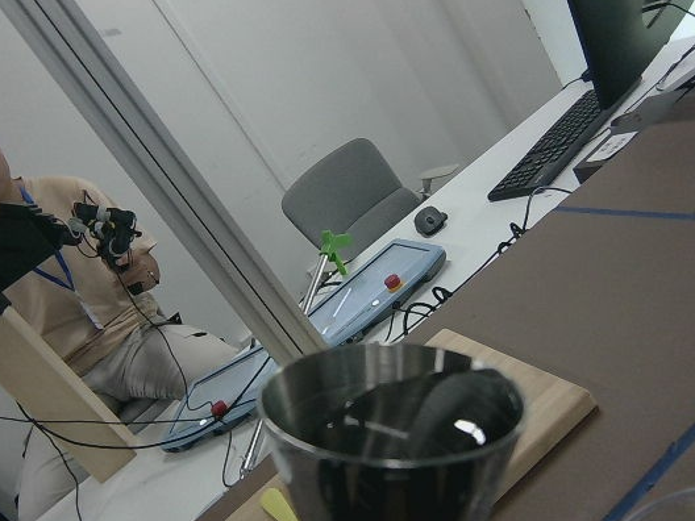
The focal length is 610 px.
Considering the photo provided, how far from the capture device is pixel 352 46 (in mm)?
2781

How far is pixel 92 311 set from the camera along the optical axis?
1.640m

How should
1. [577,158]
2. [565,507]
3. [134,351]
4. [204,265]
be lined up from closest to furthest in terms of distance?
1. [565,507]
2. [204,265]
3. [577,158]
4. [134,351]

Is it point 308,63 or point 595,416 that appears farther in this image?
point 308,63

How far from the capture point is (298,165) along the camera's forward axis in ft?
8.954

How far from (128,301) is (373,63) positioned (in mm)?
1694

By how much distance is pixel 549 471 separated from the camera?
1.562 ft

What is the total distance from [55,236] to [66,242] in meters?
0.027

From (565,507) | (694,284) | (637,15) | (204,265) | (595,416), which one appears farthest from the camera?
(637,15)

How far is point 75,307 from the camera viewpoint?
5.375 feet

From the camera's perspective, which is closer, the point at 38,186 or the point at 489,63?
the point at 38,186

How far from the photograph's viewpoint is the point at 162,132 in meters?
0.643

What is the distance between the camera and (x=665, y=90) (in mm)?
1220

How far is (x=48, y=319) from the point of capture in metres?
1.621

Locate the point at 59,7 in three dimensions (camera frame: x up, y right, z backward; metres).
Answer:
(0.247, -0.281, -0.597)

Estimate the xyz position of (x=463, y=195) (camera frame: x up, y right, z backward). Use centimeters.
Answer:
(15.2, 27.1, -143.5)

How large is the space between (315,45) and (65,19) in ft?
7.345

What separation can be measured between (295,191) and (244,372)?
1000 mm

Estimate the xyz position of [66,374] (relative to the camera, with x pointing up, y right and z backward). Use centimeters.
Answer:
(-23.4, -57.6, -124.0)

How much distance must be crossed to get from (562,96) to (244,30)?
58.97 inches

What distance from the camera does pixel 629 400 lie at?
490 mm

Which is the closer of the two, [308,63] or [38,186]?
[38,186]

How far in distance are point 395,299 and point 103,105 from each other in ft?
2.072
